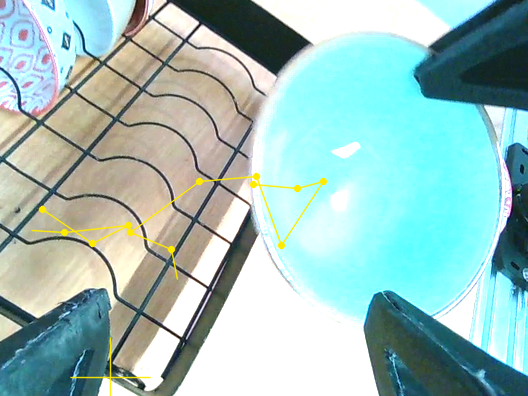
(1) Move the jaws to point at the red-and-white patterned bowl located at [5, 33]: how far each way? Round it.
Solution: Left: 7 inches, up: 2 inches
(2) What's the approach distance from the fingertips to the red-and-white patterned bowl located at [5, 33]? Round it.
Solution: Around 8 inches
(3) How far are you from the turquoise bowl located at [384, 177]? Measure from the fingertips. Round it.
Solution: Around 4 inches
